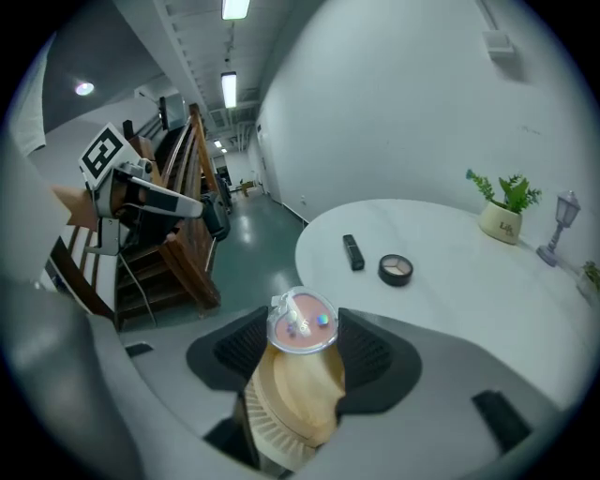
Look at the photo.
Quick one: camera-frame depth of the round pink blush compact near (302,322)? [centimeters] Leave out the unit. 9.7
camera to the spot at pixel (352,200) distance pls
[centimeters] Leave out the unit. 98.3
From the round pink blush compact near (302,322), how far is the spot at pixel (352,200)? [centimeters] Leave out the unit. 101.4
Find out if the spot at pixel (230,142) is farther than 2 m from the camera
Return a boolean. True
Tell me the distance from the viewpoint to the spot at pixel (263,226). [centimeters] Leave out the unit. 232.9
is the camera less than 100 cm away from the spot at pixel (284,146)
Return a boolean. False
